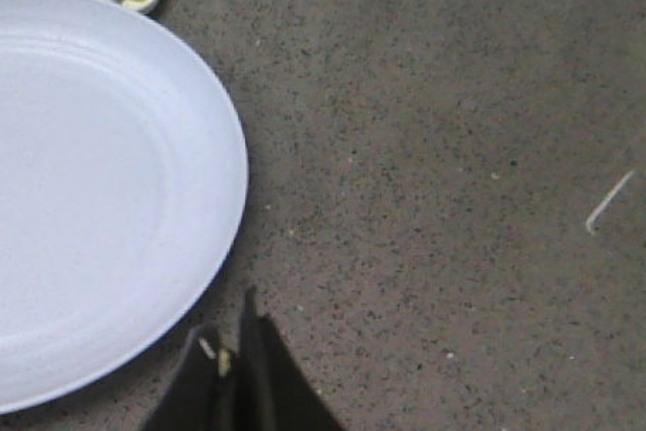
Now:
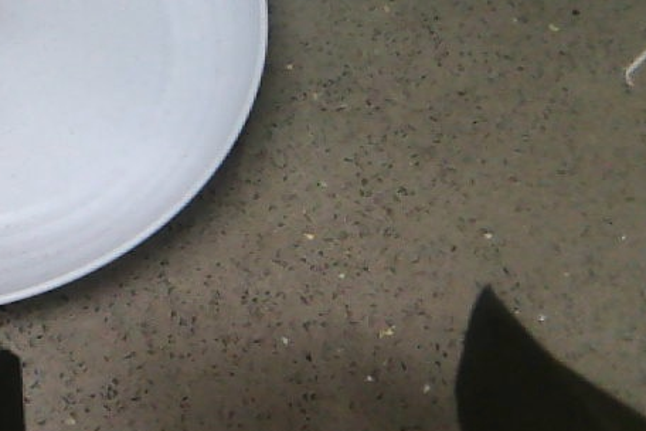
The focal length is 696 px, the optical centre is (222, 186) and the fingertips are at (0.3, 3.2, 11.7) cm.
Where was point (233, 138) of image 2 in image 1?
[219, 265]
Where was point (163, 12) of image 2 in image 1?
[158, 162]
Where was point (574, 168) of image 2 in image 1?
[522, 295]
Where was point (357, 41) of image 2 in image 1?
[326, 186]
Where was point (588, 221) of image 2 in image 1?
[539, 343]
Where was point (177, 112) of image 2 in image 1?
[169, 245]
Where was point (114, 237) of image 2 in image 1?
[110, 354]
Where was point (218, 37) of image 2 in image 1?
[206, 182]
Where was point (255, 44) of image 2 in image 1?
[238, 188]
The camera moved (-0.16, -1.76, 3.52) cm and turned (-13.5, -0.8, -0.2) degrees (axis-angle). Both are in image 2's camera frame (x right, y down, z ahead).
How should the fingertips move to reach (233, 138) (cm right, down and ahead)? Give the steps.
Match in image 1: (219, 265)
Lens distortion: small
With the camera's turn undone = (219, 265) rotated by (13.5, 0.8, 0.2) degrees = (229, 100)
Disparity in y = 100 - 138 = -38 px
Pixels from centre = 100 - 186 = -86 px
Depth = (focal length * move down - pixels from centre * move ahead) / disparity = (696 * (-1.76) - (-86) * 3.52) / (-38) = (-1224.96 - (-302.72)) / (-38) = -922.24 / (-38) = 24.3 cm
Right of the camera = (x - centre x) * depth / focal length = (233 - 222) * 24.3 / 696 = 0.4 cm
Down from the camera = (y - centre y) * depth / focal length = (138 - 186) * 24.3 / 696 = -1.7 cm
From the fingertips = (right, down, depth) - fingertips = (0.4, -1.7, 24.3) - (0.3, 3.2, 11.7) = (0.1, -4.9, 12.6) cm
Would the fingertips close on that exact spot? no
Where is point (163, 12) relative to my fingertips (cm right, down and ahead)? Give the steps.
Match in image 1: (158, 162)
Lens distortion: small
With the camera's turn undone = (158, 162) rotated by (13.5, 0.8, 0.2) degrees = (166, -7)
Disparity in y = -7 - 12 = -19 px
Pixels from centre = -7 - 186 = -193 px
Depth = (focal length * move down - pixels from centre * move ahead) / disparity = (696 * (-1.76) - (-193) * 3.52) / (-19) = (-1224.96 - (-679.36)) / (-19) = -545.6 / (-19) = 28.7 cm
Right of the camera = (x - centre x) * depth / focal length = (163 - 222) * 28.7 / 696 = -2.4 cm
Down from the camera = (y - centre y) * depth / focal length = (12 - 186) * 28.7 / 696 = -7.2 cm
From the fingertips = (right, down, depth) - fingertips = (-2.4, -7.2, 28.7) - (0.3, 3.2, 11.7) = (-2.7, -10.4, 17.0) cm
Would the fingertips close on that exact spot? no
